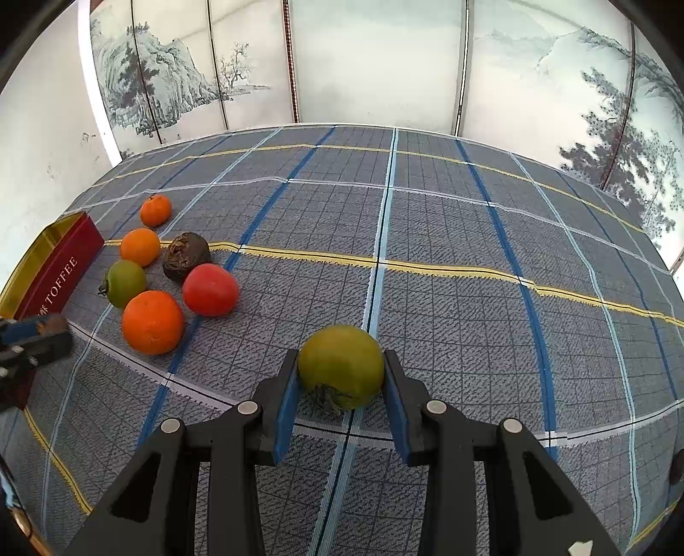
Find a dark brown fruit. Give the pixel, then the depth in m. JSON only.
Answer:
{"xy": [187, 255], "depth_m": 0.158}

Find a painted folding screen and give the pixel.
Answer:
[376,64]

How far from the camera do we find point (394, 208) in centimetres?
21.4

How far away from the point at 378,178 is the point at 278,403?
0.237 m

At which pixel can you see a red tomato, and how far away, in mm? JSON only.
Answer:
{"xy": [210, 290], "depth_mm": 133}

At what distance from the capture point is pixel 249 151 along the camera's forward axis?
1.092 ft

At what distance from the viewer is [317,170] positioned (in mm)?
268

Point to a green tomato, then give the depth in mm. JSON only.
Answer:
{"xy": [340, 365], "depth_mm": 98}

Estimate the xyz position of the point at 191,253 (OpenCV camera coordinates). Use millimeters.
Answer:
(-101, -25, 159)

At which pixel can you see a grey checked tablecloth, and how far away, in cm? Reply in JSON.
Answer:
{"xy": [449, 299], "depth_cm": 15.0}

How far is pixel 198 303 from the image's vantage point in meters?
0.133

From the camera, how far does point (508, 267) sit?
166 millimetres

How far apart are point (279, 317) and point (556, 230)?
0.902 ft

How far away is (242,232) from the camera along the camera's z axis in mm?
200

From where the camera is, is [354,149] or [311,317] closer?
[311,317]

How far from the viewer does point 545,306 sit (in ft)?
0.465

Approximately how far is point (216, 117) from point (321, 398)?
128.7 centimetres

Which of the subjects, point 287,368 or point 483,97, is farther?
point 483,97

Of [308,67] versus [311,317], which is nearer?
[311,317]

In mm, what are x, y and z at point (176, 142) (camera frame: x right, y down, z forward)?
(-390, -354, 468)

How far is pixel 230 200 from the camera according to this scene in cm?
23.8

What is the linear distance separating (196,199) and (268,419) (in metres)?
0.265
